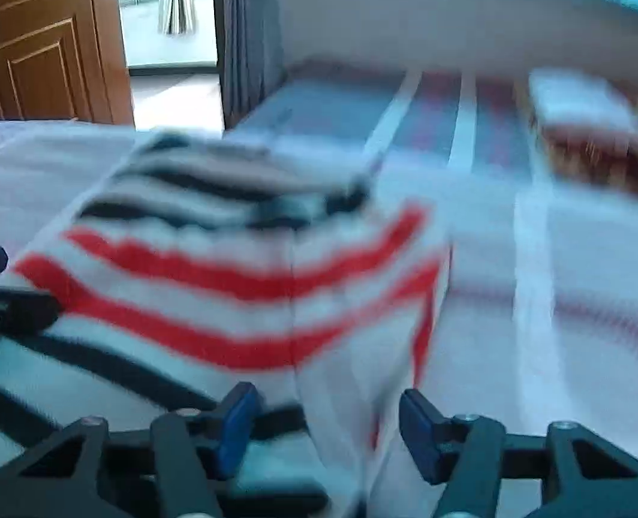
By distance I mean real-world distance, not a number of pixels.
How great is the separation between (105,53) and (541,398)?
2.551 meters

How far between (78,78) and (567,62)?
224.1cm

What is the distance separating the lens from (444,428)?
94 mm

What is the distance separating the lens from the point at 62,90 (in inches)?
72.81

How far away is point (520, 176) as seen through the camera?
0.940 m

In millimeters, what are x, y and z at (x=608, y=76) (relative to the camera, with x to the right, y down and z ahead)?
(1110, -738, 1366)

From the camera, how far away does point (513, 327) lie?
22.1cm

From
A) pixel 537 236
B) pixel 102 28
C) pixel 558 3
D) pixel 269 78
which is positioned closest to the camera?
pixel 537 236

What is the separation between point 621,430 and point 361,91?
1.380 metres

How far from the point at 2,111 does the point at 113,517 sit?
86.19 inches

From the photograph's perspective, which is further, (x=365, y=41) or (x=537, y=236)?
(x=365, y=41)

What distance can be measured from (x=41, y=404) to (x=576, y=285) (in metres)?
0.307

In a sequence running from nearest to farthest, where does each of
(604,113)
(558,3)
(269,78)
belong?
1. (604,113)
2. (558,3)
3. (269,78)

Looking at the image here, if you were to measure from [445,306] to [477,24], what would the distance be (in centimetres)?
162.2

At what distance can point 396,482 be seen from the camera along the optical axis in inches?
6.25

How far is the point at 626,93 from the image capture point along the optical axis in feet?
3.979

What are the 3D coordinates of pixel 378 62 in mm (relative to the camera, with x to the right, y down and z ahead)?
(227, -787, 1646)

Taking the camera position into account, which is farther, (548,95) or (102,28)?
(102,28)

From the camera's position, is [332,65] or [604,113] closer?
[604,113]

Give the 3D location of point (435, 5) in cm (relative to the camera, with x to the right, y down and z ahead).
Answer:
(43.0, -97.6, 146.3)

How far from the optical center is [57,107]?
6.078 feet

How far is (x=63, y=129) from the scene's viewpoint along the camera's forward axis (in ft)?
1.473

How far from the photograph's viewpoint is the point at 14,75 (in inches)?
61.32
